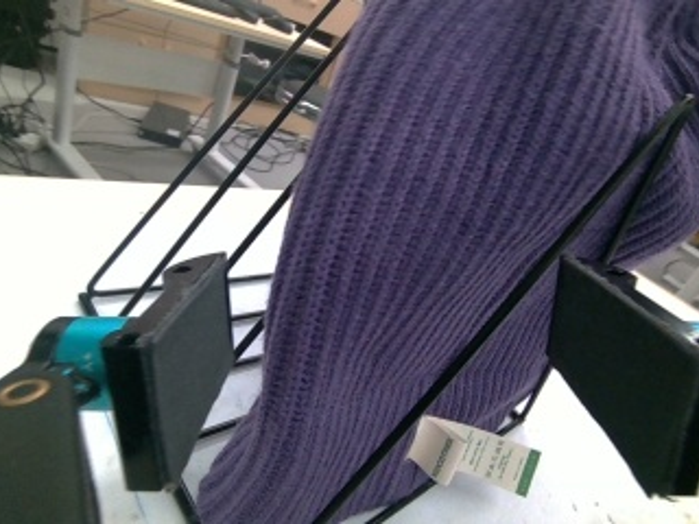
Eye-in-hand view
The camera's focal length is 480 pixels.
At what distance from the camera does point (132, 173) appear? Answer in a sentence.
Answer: The estimated depth of point (132, 173) from the camera is 176.4 cm.
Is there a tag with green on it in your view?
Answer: Yes, there is.
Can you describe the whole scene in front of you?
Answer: A purple ribbed knit item with a paper-like tag is draped through a black wire rack on a white surface. My dark gripper fingers are on either side of it, with a teal part visible on the left. In the background there are desks with light-coloured legs and a tangle of cables on the floor.
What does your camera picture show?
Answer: It shows a purple knitted item in a black wire rack on a white surface, seen between two dark gripper fingers.
